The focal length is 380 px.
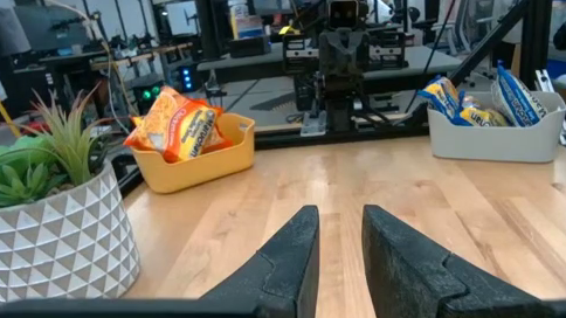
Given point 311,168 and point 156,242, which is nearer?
point 156,242

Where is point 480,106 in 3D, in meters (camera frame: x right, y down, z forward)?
(0.329, -0.087, 0.610)

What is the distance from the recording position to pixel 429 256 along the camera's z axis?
2.81 inches

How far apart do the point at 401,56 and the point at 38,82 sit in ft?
16.260

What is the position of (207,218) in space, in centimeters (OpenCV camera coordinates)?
(-10.2, 8.1, 52.5)

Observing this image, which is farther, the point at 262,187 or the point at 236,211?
the point at 262,187

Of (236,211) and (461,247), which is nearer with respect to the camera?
(461,247)

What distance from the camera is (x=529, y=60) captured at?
65.5 centimetres

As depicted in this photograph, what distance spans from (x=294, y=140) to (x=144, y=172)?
28.7 cm

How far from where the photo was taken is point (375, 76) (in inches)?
41.08

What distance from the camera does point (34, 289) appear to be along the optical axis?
337 mm

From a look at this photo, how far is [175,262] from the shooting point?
433mm

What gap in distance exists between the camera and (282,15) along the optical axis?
1.151 meters

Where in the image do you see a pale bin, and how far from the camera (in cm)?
[491, 138], 55.0 cm

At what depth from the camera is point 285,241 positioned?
3.21 inches

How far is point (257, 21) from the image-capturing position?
3.808 feet

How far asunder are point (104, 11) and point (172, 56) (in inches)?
38.26

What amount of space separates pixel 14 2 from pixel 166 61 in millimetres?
1742
